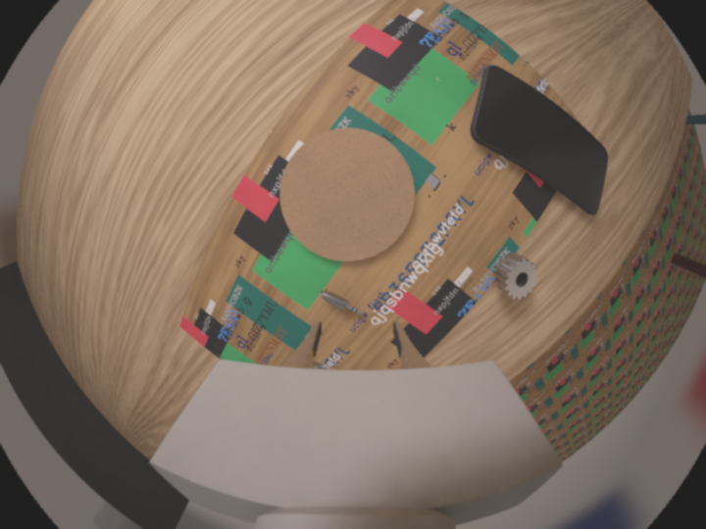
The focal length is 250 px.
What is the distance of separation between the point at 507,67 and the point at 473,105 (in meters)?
0.062

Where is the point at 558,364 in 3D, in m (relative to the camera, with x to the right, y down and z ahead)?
(1.548, 0.758, 1.286)

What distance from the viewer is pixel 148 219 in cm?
19.1

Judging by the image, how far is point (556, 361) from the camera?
127.9cm

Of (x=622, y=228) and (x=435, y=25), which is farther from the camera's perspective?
(x=622, y=228)

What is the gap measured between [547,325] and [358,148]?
0.825 feet

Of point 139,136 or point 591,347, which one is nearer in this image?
point 139,136

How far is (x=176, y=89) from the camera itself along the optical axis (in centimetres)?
15.3

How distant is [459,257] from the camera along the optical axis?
7.19 inches

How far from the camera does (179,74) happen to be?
0.148 m

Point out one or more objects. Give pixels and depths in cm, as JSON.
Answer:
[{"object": "phone", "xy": [539, 137], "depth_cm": 14.1}, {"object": "coaster", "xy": [347, 194], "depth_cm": 17.1}, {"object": "plug", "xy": [338, 302], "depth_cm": 19.0}, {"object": "gear", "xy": [510, 273], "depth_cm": 16.3}]

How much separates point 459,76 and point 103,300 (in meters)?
0.510

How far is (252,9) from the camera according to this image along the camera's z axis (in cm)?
12.7

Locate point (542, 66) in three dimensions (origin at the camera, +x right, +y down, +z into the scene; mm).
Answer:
(178, -187, 126)

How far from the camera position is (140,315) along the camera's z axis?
8.95 inches

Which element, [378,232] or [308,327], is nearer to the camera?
[378,232]

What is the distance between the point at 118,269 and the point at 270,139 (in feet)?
0.858

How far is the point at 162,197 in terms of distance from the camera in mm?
184
